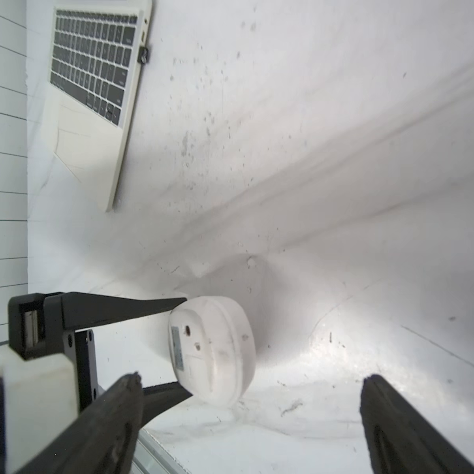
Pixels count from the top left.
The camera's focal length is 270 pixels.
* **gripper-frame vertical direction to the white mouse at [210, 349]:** down
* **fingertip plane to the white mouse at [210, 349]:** 4.0 centimeters
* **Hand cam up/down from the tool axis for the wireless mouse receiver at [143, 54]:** up
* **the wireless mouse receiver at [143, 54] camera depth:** 26.7 centimeters
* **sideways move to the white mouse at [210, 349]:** left by 2.3 centimeters
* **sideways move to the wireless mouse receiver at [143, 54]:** left by 11.2 centimeters
